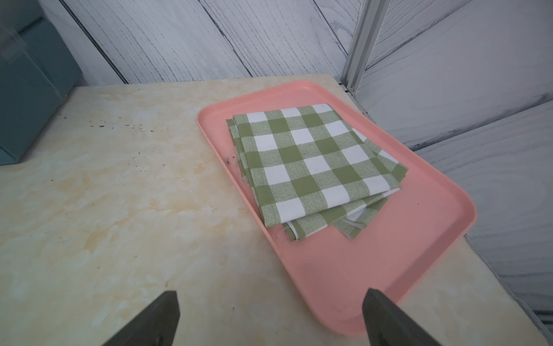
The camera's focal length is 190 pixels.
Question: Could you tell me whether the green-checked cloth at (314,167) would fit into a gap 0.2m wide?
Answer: Yes.

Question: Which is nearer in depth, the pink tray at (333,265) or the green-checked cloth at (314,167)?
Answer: The pink tray.

